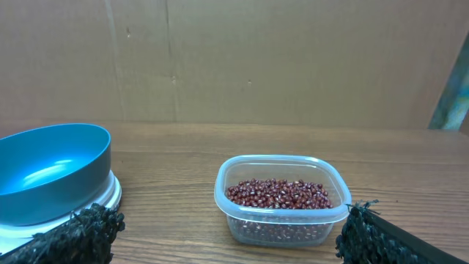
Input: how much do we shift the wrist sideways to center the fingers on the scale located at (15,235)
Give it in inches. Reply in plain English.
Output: 9.5 inches to the left to line up with the scale.
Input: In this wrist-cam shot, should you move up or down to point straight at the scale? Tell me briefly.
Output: Down from the camera's view.
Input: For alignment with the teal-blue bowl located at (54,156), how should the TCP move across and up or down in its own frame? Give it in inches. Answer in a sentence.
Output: In the end effector's frame, pointing the fingers straight at the teal-blue bowl located at (54,156) calls for a shift of 11.1 inches to the left and 4.7 inches down.
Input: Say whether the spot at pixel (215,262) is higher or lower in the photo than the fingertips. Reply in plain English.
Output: The spot at pixel (215,262) is lower in the photo.
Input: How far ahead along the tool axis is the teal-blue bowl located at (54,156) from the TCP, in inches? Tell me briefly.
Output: 9.7 inches along the approach axis.
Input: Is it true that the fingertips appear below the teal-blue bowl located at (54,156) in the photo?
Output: Yes.
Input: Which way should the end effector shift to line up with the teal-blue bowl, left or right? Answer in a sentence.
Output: It's left for the teal-blue bowl.
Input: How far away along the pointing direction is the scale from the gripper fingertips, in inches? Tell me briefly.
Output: Close to 4.6 inches.
